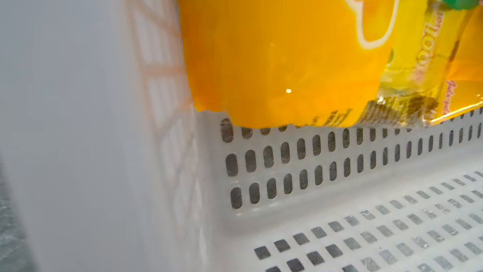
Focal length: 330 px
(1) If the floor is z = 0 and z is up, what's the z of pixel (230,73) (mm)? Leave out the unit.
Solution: 52
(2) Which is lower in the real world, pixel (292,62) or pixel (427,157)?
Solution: pixel (427,157)
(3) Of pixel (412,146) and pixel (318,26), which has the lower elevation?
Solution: pixel (412,146)
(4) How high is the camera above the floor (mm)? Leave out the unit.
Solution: 151
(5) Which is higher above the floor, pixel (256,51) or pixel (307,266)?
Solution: pixel (256,51)
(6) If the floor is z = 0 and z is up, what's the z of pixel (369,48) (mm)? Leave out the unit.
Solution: 63
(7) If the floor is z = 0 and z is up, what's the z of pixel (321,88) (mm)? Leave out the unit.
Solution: 60
